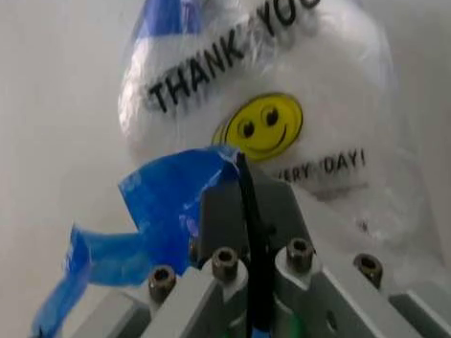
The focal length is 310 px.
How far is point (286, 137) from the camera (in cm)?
38.5
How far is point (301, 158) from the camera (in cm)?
38.5
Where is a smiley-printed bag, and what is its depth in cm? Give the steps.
Location: (255, 58)
Edges: (137, 26), (397, 110)
Size in pixels = √((397 − 137)² + (110 − 26)²) = 273 px
True size ≈ 32.7 cm
Distance = focal length × true size ÷ size in pixels = 310 × 32.7 ÷ 273 = 37.1 cm
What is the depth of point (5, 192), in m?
0.59
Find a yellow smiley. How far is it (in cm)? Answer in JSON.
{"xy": [265, 125], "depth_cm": 39.3}
